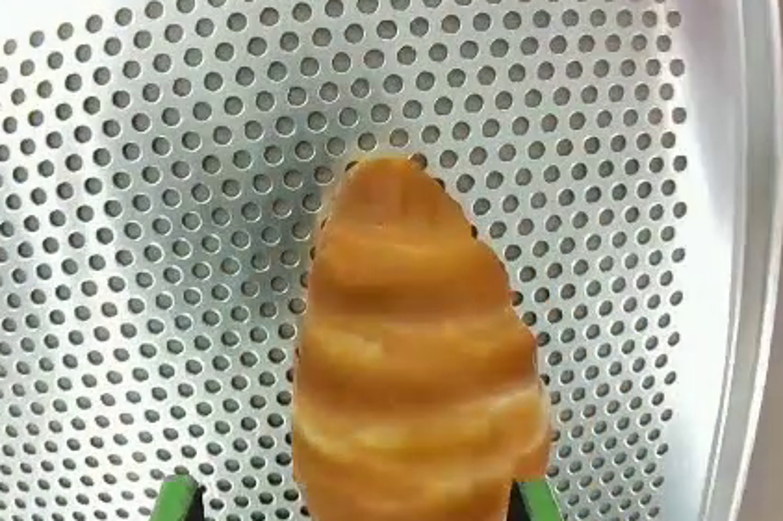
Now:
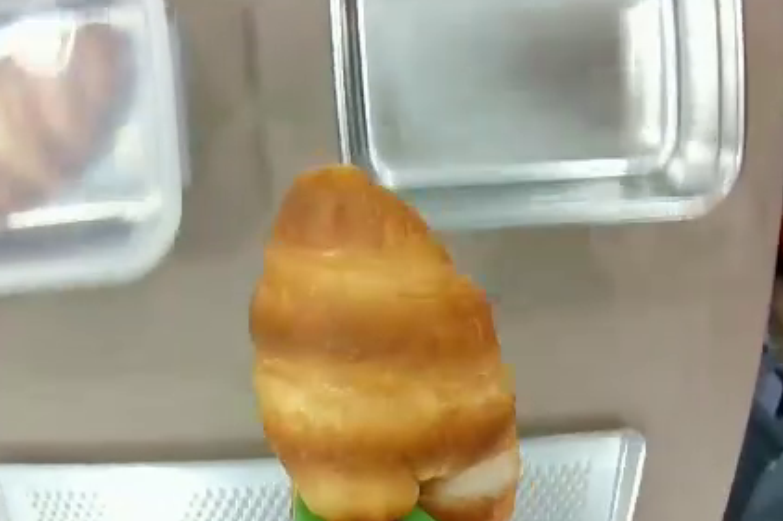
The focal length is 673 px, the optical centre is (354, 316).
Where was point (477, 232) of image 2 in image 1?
out of view
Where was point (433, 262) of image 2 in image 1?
moved
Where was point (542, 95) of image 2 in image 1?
out of view
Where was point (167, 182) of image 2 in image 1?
out of view
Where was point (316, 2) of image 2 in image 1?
out of view
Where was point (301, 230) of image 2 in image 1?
moved
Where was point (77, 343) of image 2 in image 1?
out of view
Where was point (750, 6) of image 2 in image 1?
out of view
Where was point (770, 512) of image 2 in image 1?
out of view
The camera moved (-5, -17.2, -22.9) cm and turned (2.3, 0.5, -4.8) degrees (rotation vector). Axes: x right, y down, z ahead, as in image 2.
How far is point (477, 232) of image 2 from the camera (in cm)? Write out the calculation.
Same point in image 1: out of view, so can't triangulate
Estimated depth ~ 33.6 cm
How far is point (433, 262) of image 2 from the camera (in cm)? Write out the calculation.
Same point in image 1: it moved, so can't triangulate
Estimated depth ~ 12.3 cm
